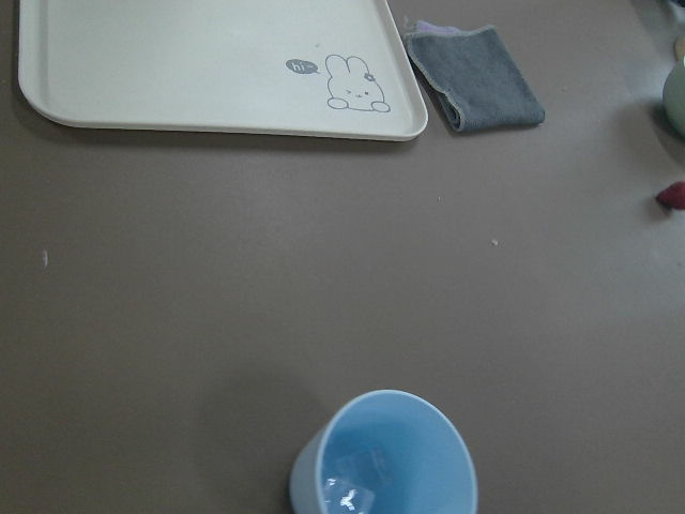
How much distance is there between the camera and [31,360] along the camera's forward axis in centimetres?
25.7

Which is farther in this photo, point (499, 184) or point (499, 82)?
point (499, 82)

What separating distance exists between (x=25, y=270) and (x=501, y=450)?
31.3 centimetres

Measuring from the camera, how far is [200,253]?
12.49 inches

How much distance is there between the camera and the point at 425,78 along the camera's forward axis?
18.89 inches

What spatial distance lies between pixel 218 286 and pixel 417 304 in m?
0.14

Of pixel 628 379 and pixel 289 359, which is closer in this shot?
pixel 289 359

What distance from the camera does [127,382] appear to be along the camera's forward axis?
0.27m

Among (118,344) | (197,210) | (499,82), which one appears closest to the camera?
(118,344)

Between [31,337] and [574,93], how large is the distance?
0.57 m

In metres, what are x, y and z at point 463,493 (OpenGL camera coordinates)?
(0.056, -0.108, -0.230)

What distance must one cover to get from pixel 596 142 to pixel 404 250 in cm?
30.1

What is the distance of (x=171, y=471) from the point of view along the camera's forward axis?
25.9 cm

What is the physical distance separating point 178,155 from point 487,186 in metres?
0.26

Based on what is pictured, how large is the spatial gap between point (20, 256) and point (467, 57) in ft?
1.41

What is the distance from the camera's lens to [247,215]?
34.1cm

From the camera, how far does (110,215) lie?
30.6 centimetres

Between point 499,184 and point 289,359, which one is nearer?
point 289,359

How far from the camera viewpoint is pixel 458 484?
0.23 m

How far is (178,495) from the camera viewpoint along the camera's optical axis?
255 millimetres

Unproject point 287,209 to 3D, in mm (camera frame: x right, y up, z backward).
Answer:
(-40, 36, -356)

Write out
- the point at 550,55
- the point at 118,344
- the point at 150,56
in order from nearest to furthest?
the point at 118,344 < the point at 150,56 < the point at 550,55

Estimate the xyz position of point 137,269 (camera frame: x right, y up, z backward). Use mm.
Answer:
(-123, -6, -298)
